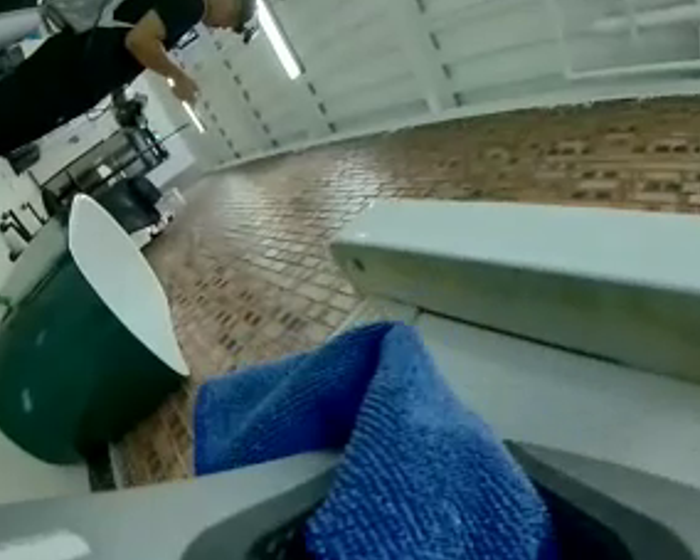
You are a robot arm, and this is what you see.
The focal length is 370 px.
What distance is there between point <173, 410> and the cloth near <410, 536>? 134.2 cm
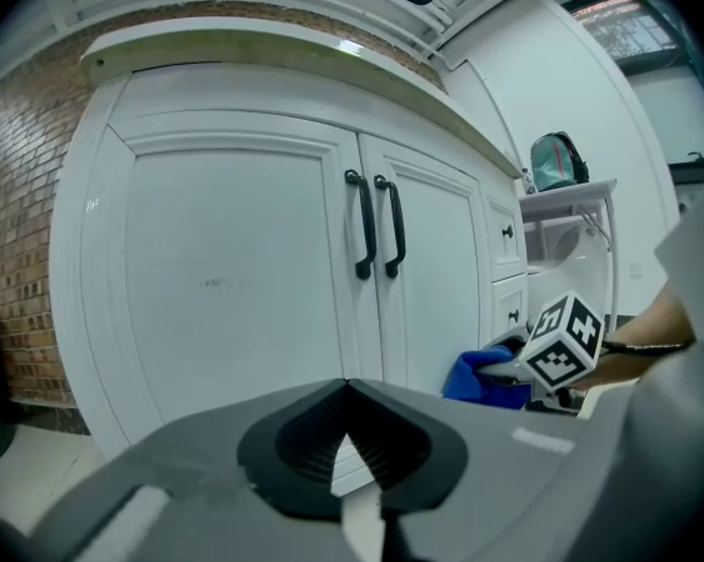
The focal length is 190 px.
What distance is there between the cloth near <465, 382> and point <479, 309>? 14.5 cm
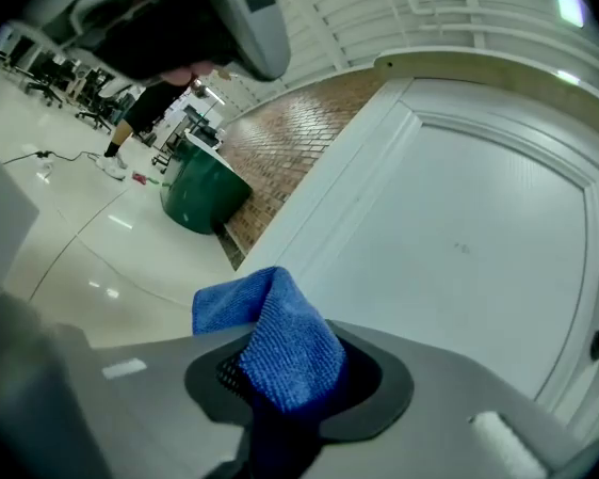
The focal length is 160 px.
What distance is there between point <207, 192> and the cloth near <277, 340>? 116.2 cm
